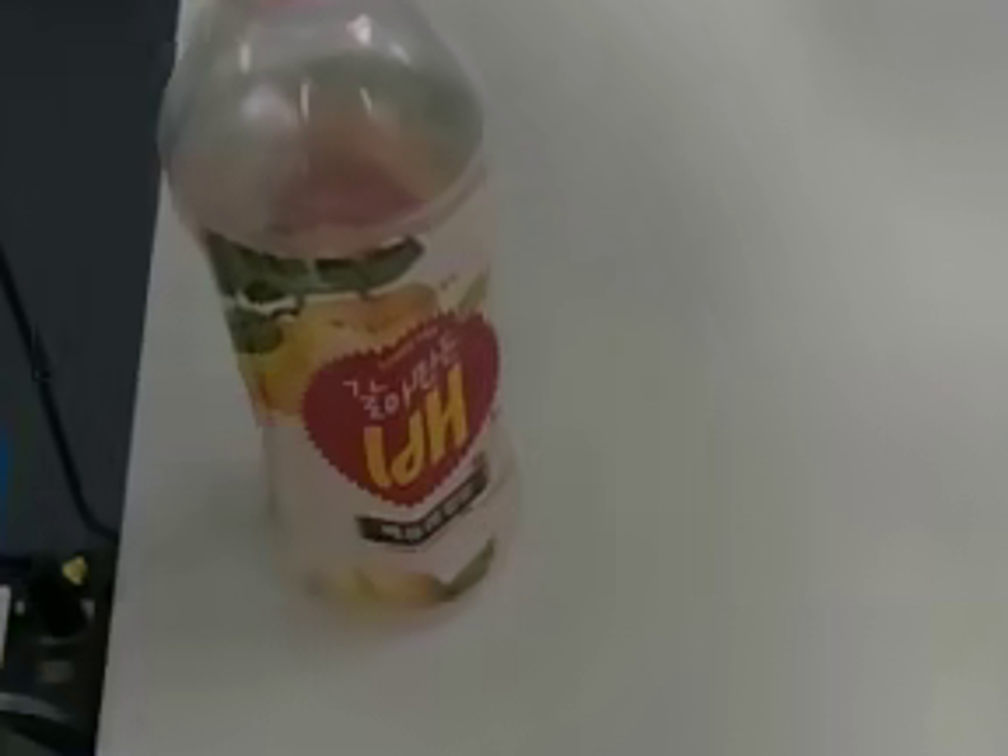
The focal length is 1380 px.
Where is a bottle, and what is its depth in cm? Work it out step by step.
Position in the image: (334, 180)
Edges: (188, 220), (482, 197)
Apparent size = √((482 − 188)² + (220 − 197)²) = 295 px
Physical size ≈ 5.9 cm
Distance from the camera = focal length × physical size ÷ apparent size = 1380 × 5.9 ÷ 295 = 27.6 cm
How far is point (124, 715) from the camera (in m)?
0.351
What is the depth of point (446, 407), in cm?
32.2
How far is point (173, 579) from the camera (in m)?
0.379
